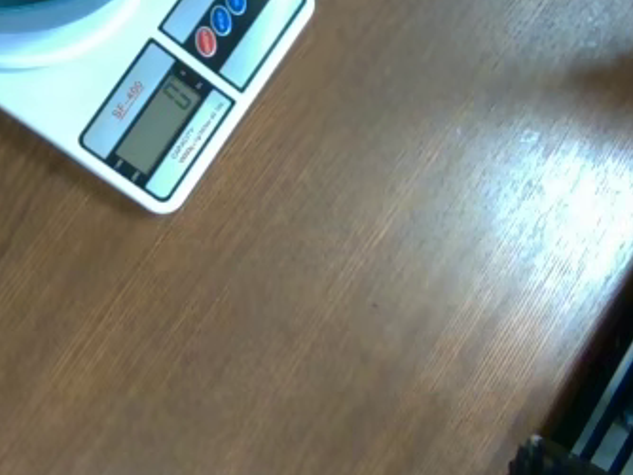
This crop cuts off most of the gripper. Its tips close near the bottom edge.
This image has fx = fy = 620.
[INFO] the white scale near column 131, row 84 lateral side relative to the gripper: left
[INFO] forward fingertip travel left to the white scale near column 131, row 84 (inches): 10.0
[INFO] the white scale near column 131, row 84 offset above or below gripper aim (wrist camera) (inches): 0.3 up
